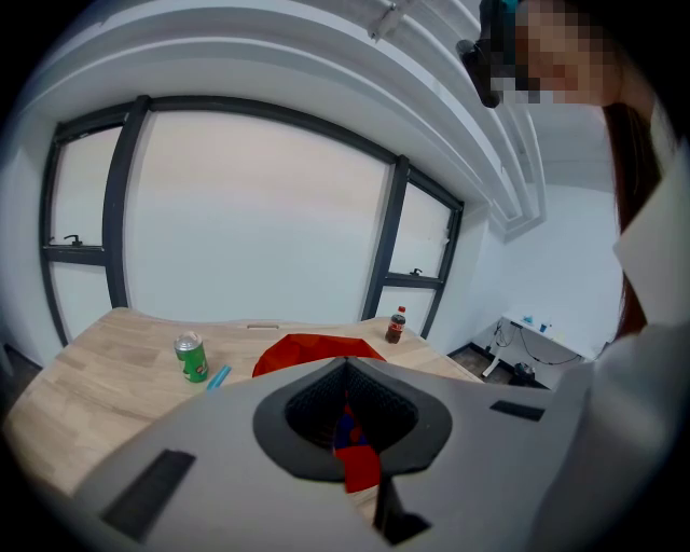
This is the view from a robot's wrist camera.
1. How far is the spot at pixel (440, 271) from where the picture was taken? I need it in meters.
Looks like 1.549 meters.
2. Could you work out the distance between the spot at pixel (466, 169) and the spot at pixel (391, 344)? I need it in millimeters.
That's roughly 1281 millimeters.
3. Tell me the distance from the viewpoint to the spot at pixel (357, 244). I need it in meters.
Depth: 1.073 meters.
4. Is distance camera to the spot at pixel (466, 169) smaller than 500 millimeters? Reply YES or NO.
NO.
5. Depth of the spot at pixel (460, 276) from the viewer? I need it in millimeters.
I'd say 1412 millimeters.
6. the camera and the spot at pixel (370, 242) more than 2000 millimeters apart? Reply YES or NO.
NO.
